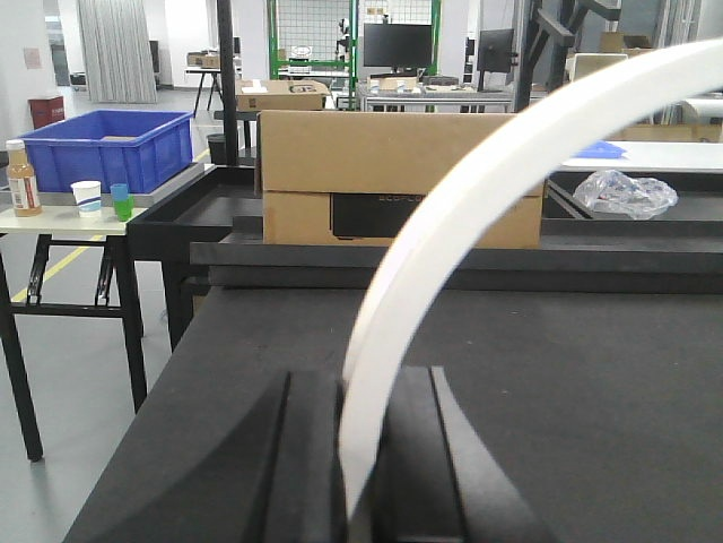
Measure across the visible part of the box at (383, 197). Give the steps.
Actual span ≈ 21.6 cm
Edges: (383, 245), (385, 114)
Span in the image = √((385 − 383)² + (245 − 114)²) = 131 px
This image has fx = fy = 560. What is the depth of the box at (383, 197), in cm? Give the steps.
Depth = focal length × actual span / span in the image = 560 × 21.6 / 131 = 92.3 cm
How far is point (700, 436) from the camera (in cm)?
61.9
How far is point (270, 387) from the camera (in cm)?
9.7
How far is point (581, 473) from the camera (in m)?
0.564
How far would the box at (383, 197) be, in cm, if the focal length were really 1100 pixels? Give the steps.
Depth = focal length × actual span / span in the image = 1100 × 21.6 / 131 = 181.4 cm
